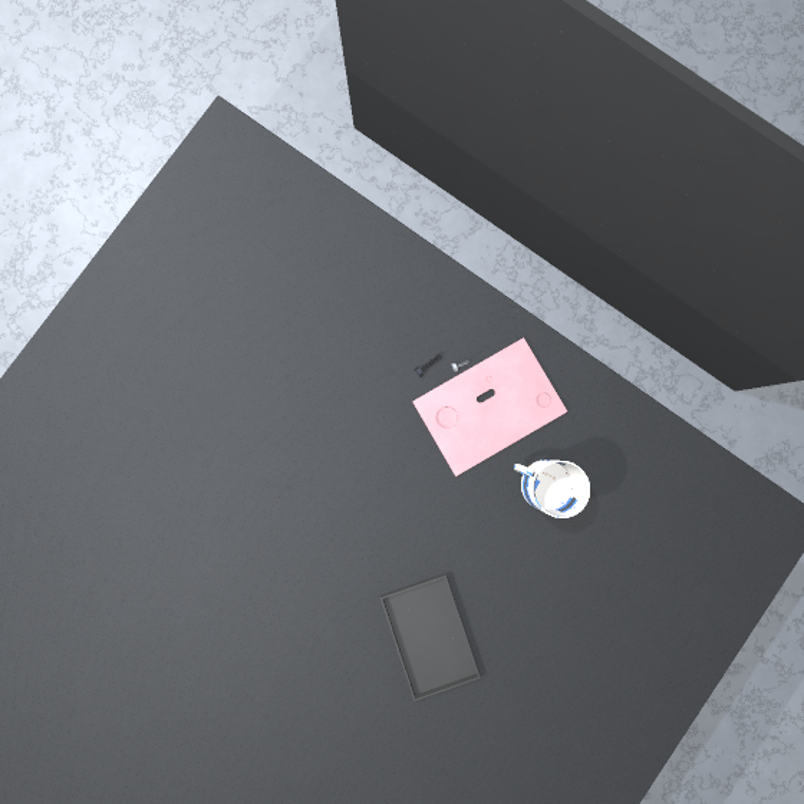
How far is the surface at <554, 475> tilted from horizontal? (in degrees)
0 degrees
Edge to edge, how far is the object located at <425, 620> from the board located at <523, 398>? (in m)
0.159 m
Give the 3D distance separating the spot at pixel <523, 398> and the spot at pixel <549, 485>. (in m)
0.150 m
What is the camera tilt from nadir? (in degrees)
4 degrees
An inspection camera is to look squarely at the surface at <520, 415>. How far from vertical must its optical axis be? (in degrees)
0 degrees
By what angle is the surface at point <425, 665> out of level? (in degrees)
0 degrees
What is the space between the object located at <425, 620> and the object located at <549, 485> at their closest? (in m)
0.180 m
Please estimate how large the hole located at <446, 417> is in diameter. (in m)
0.037 m
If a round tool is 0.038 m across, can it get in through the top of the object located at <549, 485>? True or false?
true
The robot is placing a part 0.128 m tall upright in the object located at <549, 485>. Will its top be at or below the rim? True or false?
false
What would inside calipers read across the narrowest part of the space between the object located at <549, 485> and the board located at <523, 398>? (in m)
0.037 m
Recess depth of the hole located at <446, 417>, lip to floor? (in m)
0.007 m
